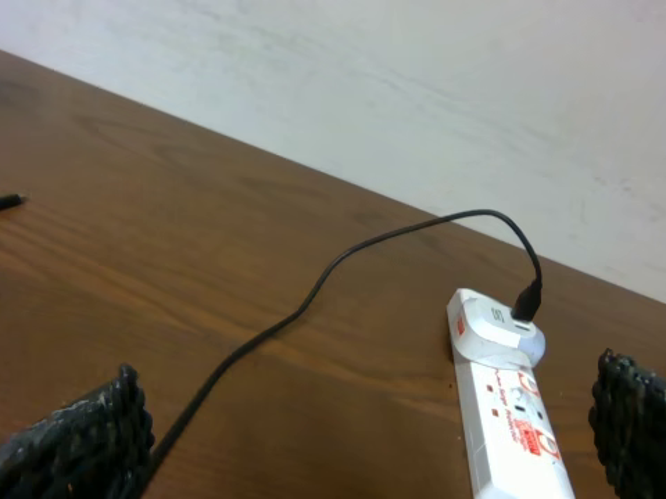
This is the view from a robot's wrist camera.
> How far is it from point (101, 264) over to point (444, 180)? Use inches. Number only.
16.6
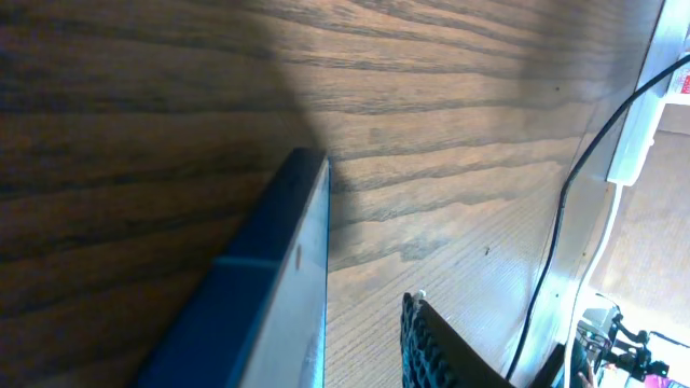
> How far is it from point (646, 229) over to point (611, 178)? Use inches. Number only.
18.7
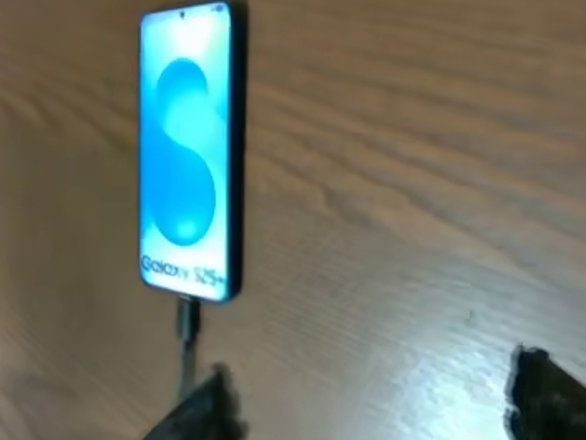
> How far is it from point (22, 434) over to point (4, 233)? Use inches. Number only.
6.3
